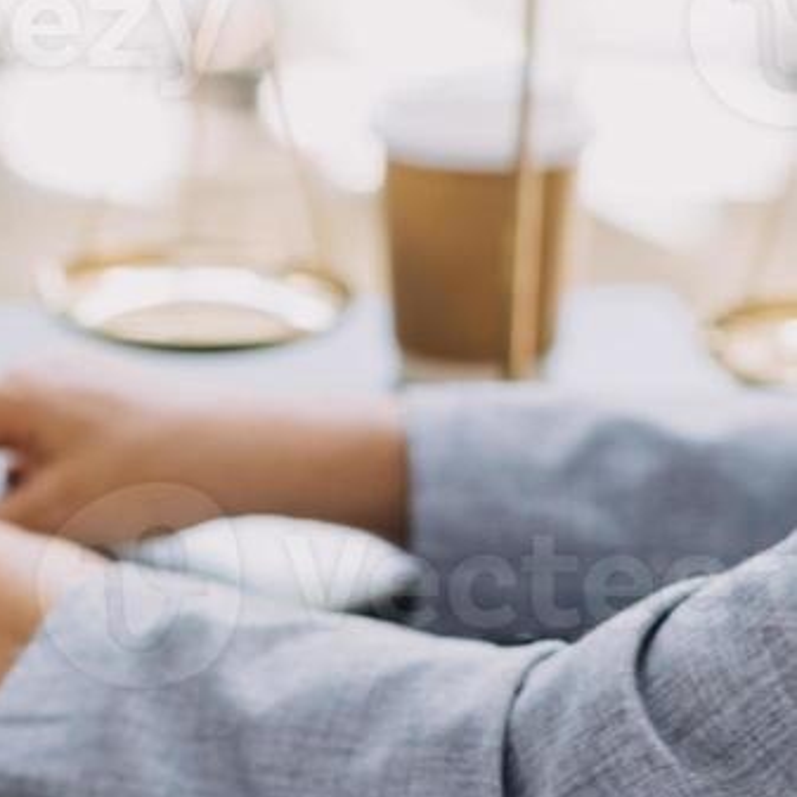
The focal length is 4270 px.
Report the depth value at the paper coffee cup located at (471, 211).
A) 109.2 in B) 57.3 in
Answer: B) 57.3 in
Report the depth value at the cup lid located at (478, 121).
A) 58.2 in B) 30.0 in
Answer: A) 58.2 in
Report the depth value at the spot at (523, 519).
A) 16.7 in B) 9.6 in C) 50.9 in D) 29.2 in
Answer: C) 50.9 in
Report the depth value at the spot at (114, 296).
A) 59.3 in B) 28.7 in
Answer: A) 59.3 in
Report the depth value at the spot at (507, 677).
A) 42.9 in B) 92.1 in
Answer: A) 42.9 in
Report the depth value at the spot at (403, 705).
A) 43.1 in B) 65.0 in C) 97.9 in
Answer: A) 43.1 in
